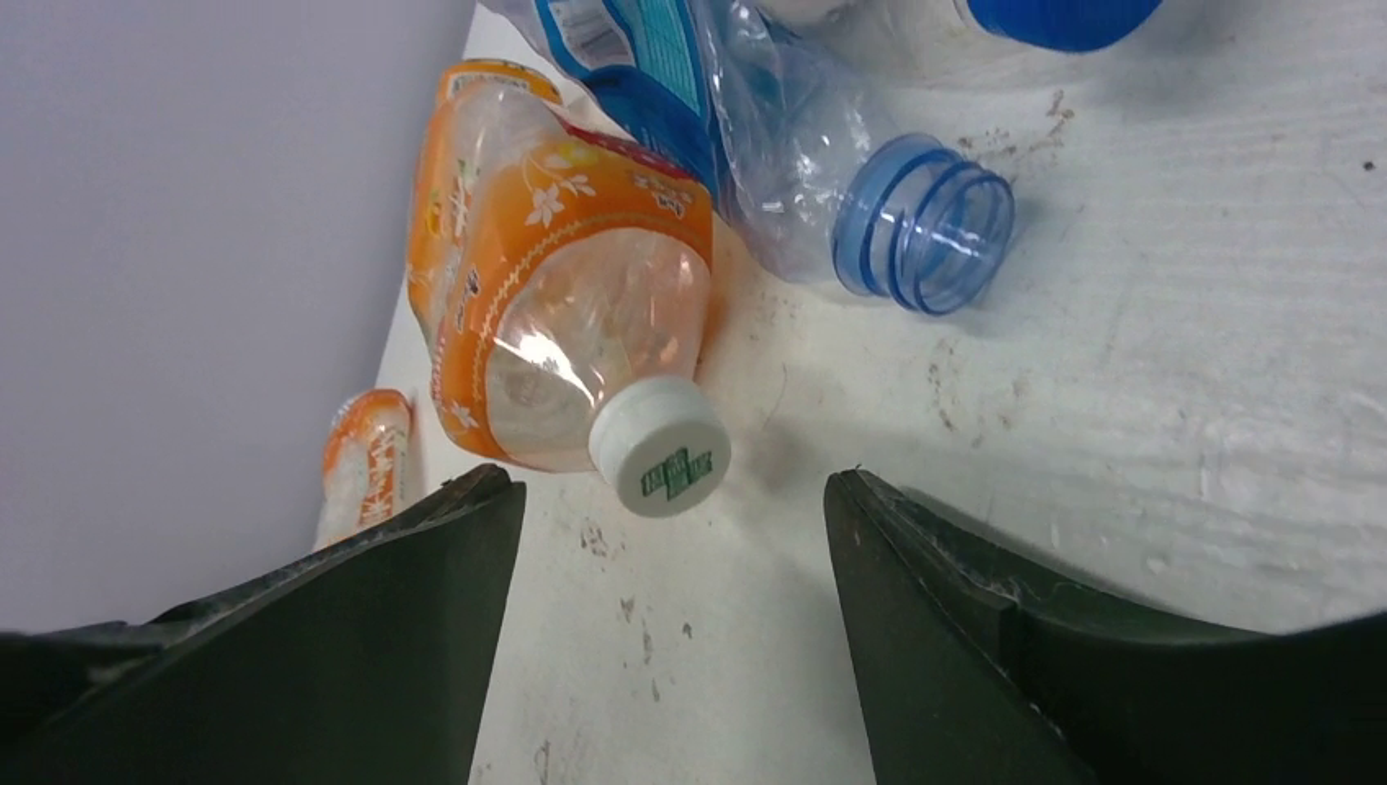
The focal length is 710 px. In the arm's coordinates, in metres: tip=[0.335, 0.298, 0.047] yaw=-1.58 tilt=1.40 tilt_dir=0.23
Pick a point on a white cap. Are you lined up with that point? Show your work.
White cap: pixel (656, 440)
Where the gripper would land if lowered straight down: (806, 504)
Error right in the picture ≈ -0.005 m
Error up in the picture ≈ 0.009 m
Picture right, in the arm's axes = (cos(yaw), sin(yaw)) = (cos(-1.58), sin(-1.58)) = (-0.009, -1.000)
Picture up, in the arm's axes = (-sin(yaw), cos(yaw)) = (1.000, -0.009)
Move = error right · picture right + error up · picture up = -0.005 · (-0.009, -1.000) + 0.009 · (1.000, -0.009) = (0.009, 0.005) m
Target = tip + move = (0.335, 0.298) + (0.009, 0.005) = (0.344, 0.303) m
Length of the move = √(0.009² + 0.005²) = 0.010 m
Lined up (within 0.02 m)? 0.010 < 0.02, so yes
